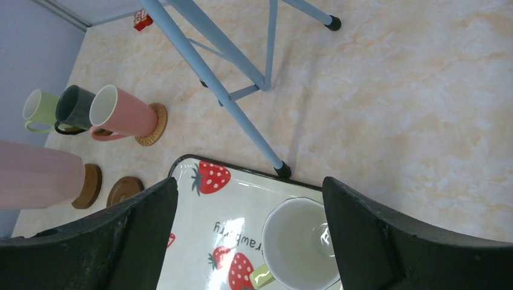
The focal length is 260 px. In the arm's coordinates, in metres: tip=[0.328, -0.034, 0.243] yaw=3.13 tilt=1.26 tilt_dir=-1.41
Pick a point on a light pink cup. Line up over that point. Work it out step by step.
Light pink cup: pixel (121, 114)
Where the gripper would land: (309, 205)
Gap right in the picture ≈ -0.342 m
Gap up in the picture ≈ 0.185 m
Picture right, in the arm's axes = (cos(yaw), sin(yaw)) = (cos(3.13), sin(3.13)) = (-1.000, 0.012)
Picture up, in the arm's axes = (-sin(yaw), cos(yaw)) = (-0.012, -1.000)
Move = gap right × picture right + gap up × picture up = -0.342 × (-1.000, 0.012) + 0.185 × (-0.012, -1.000) = (0.340, -0.189) m
Goal = tip + move = (0.328, -0.034) + (0.340, -0.189) = (0.668, -0.223) m
Distance to move = √(0.340² + (-0.189)²) = 0.389 m
Lined up before moving (within 0.02 m)? 0.389 ≥ 0.02, so no
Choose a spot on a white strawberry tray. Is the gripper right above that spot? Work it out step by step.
White strawberry tray: pixel (230, 196)
Where the gripper would land: (309, 205)
Gap right in the picture ≈ -0.160 m
Gap up in the picture ≈ 0.038 m
Picture right, in the arm's axes = (cos(yaw), sin(yaw)) = (cos(3.13), sin(3.13)) = (-1.000, 0.012)
Picture up, in the arm's axes = (-sin(yaw), cos(yaw)) = (-0.012, -1.000)
Move = gap right × picture right + gap up × picture up = -0.160 × (-1.000, 0.012) + 0.038 × (-0.012, -1.000) = (0.160, -0.040) m
Goal = tip + move = (0.328, -0.034) + (0.160, -0.040) = (0.488, -0.074) m
Distance to move = √(0.160² + (-0.040)²) = 0.165 m
Lined up (within 0.02 m)? 0.165 ≥ 0.02, so no
